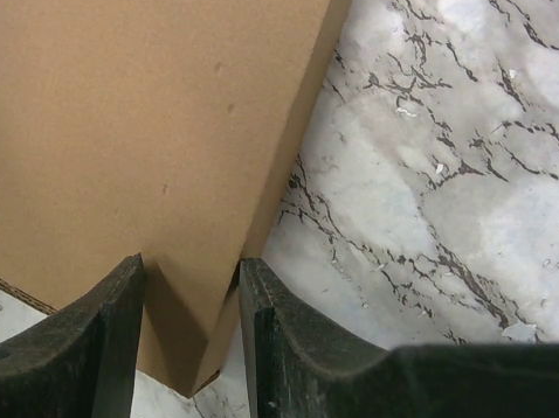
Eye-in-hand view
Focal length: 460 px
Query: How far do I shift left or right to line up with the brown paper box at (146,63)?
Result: 14 millimetres left.
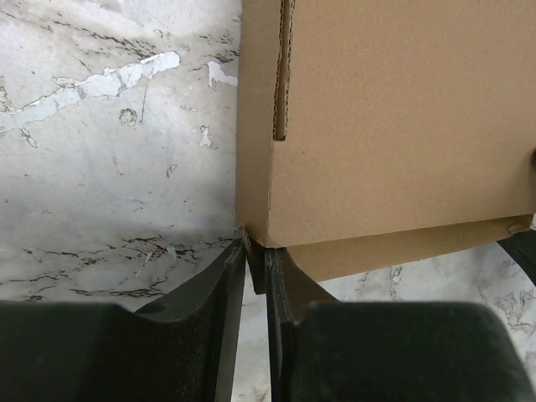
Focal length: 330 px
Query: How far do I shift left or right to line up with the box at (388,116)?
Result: 55 millimetres right.
